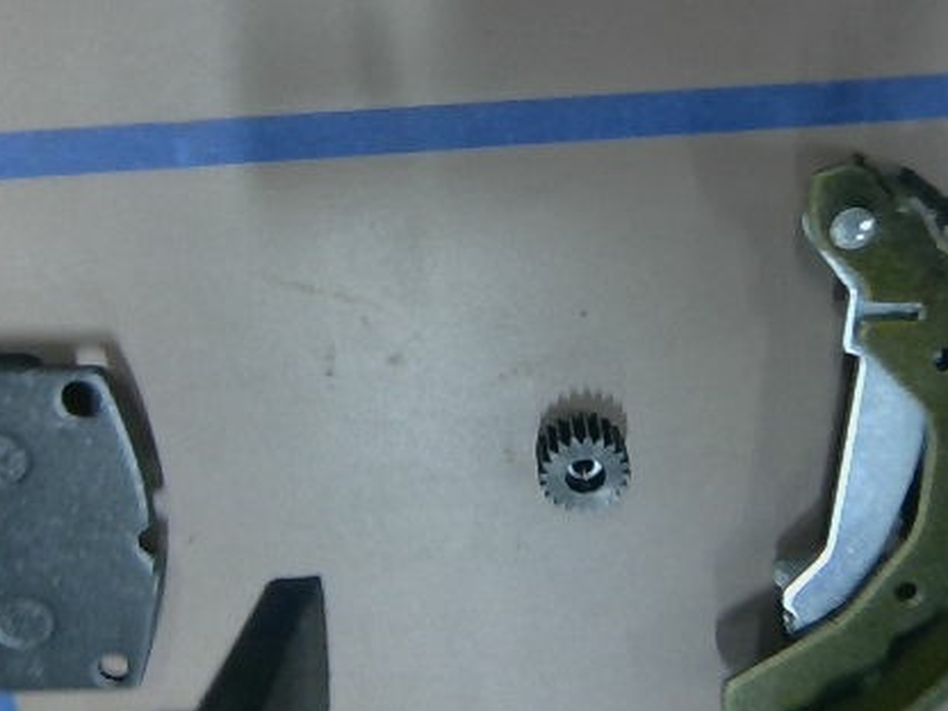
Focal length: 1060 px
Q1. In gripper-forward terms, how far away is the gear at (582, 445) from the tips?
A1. 8.2 centimeters

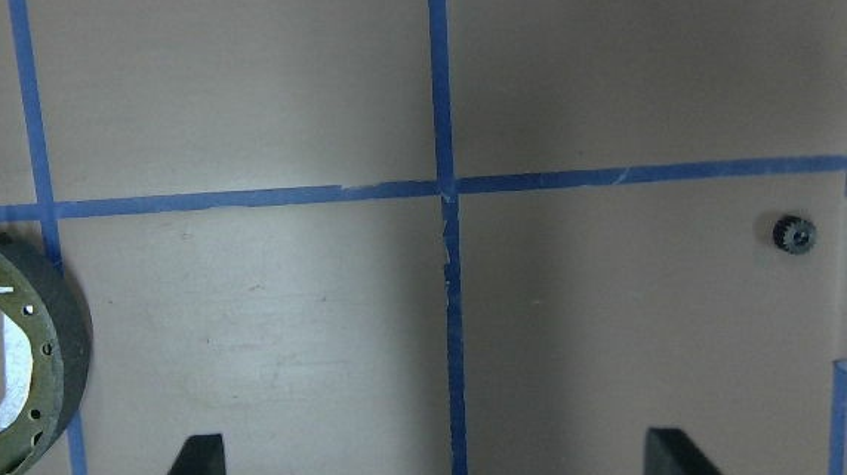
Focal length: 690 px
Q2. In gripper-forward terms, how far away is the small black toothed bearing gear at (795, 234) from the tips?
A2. 25.4 centimeters

